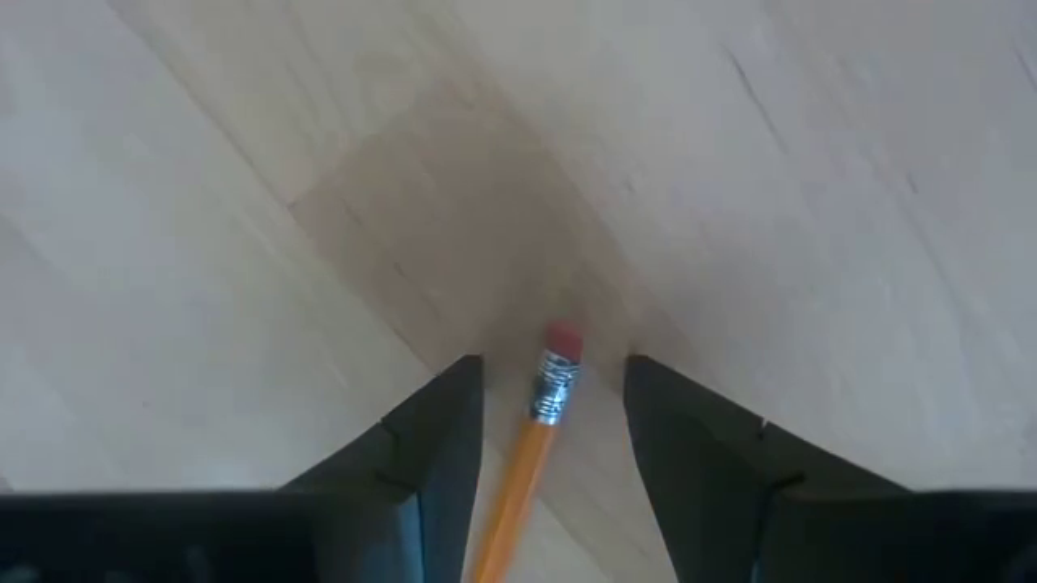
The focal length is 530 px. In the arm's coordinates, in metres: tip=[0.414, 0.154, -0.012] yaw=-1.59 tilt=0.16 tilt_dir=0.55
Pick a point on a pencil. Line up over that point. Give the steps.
Pencil: at (532, 462)
Where the gripper would land: (567, 378)
Gap right in the picture ≈ -0.008 m
Gap up in the picture ≈ -0.020 m
Picture right, in the arm's axes = (cos(yaw), sin(yaw)) = (cos(-1.59), sin(-1.59)) = (-0.019, -1.000)
Picture up, in the arm's axes = (-sin(yaw), cos(yaw)) = (1.000, -0.019)
Move = gap right · picture right + gap up · picture up = -0.008 · (-0.019, -1.000) + (-0.020) · (1.000, -0.019) = (-0.020, 0.008) m
New position = tip + move = (0.414, 0.154) + (-0.020, 0.008) = (0.394, 0.162) m
Length of the move = √((-0.020)² + 0.008²) = 0.022 m
Lined up before the move (within 0.02 m)? 0.022 ≥ 0.02, so no
